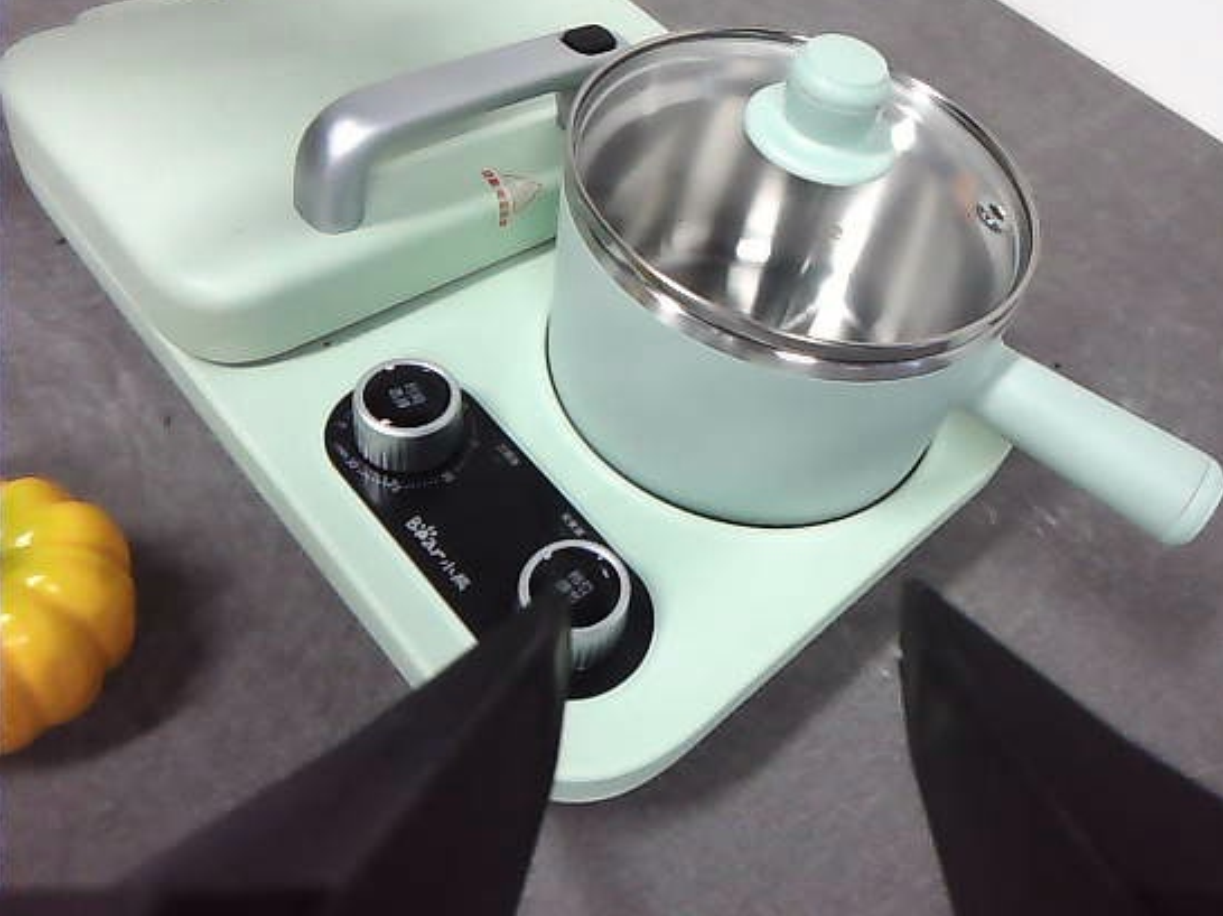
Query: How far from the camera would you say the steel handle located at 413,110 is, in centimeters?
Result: 33.4 centimeters
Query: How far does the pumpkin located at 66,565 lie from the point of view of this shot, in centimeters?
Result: 29.3 centimeters
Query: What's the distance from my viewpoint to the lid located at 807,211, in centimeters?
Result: 32.4 centimeters
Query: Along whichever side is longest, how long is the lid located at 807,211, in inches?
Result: 5.9 inches
